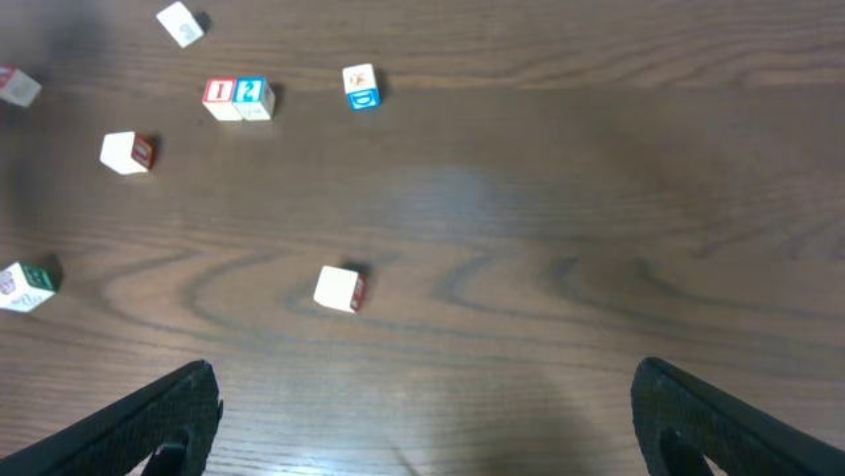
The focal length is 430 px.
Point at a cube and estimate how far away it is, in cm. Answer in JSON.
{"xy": [338, 292], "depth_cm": 35.2}
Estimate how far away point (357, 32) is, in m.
0.480
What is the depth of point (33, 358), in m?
0.385
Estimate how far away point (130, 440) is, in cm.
7.0
